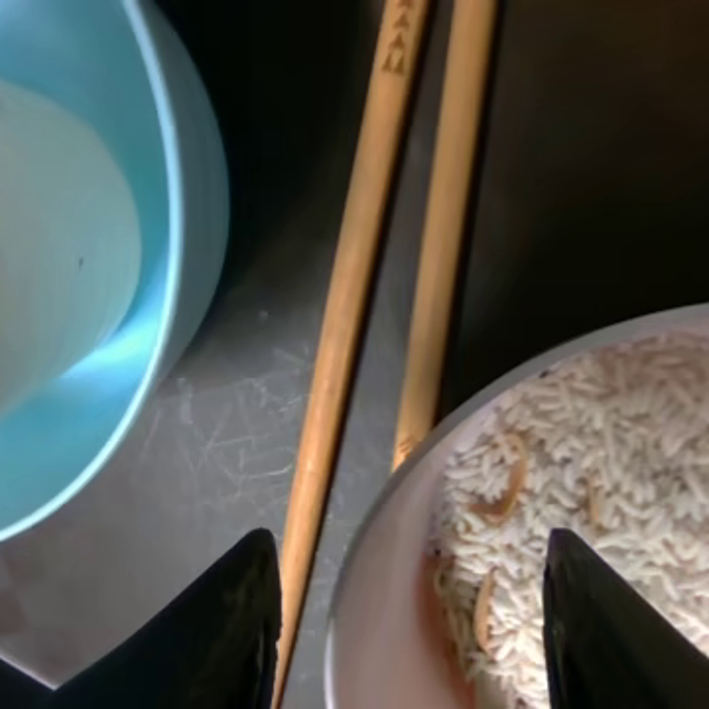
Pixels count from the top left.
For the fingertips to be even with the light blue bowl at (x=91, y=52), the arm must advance 2.6 inches.
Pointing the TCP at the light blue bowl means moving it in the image up.
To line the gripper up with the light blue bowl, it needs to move 2.5 inches to the left.
